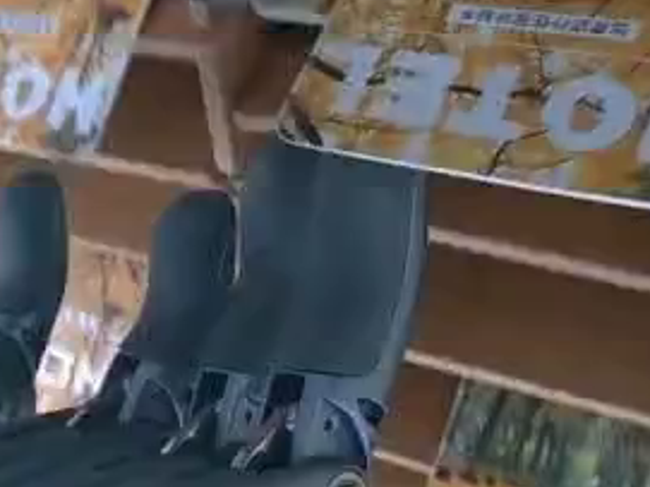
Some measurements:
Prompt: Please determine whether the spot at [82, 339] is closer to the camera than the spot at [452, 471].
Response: no

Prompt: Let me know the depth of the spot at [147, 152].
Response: 19.0 centimeters

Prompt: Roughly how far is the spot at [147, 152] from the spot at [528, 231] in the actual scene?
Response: 7.2 centimeters

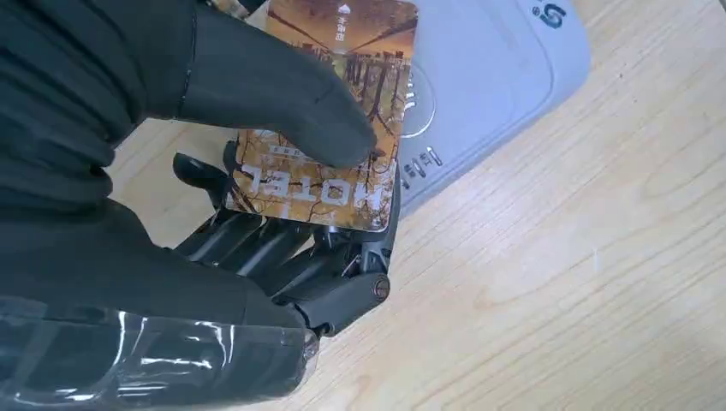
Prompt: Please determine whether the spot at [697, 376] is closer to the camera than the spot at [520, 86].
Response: no

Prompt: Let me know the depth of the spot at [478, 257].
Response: 18.5 centimeters

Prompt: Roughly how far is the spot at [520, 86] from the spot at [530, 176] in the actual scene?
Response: 5.6 centimeters

